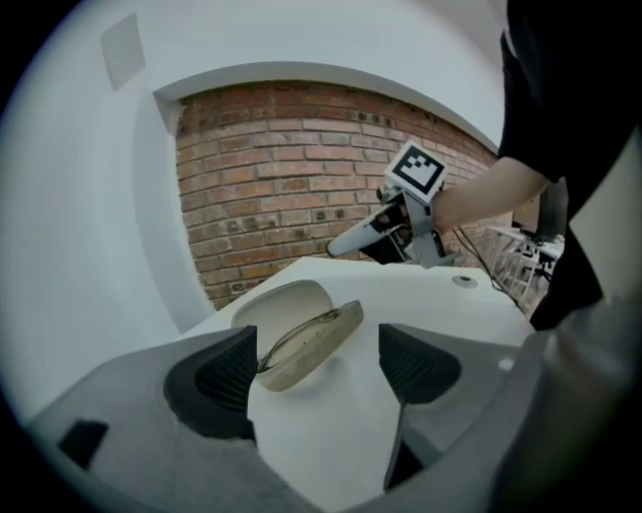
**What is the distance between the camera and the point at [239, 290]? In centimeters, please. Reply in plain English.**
It's 55.1 cm away.

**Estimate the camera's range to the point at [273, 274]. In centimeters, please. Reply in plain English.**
That's 57.0 cm.

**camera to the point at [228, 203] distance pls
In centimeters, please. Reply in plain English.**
It's 46.1 cm away.

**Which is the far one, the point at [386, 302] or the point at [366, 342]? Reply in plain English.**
The point at [386, 302] is the more distant one.

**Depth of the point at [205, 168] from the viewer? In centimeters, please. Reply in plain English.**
The depth is 40.4 cm.

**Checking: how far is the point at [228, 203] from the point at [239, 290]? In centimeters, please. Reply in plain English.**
Close to 32.9 cm.

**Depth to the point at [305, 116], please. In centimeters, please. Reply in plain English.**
43.9 cm or so.

